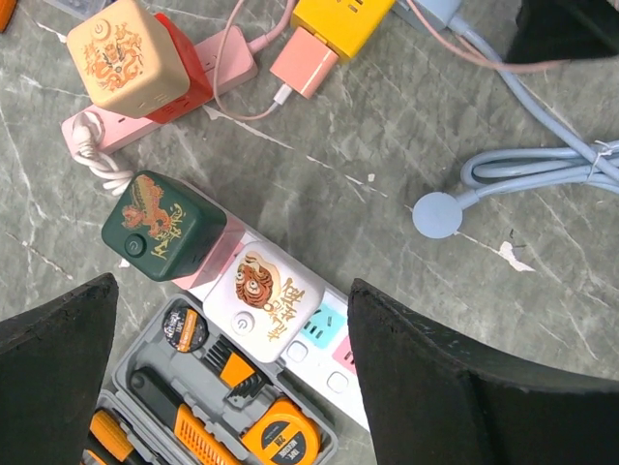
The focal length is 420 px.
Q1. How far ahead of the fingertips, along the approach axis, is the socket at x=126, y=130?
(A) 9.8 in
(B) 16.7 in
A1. (A)

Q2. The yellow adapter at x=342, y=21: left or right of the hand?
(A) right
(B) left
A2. (A)

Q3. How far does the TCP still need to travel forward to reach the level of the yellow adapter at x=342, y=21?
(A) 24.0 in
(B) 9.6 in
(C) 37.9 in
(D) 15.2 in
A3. (B)

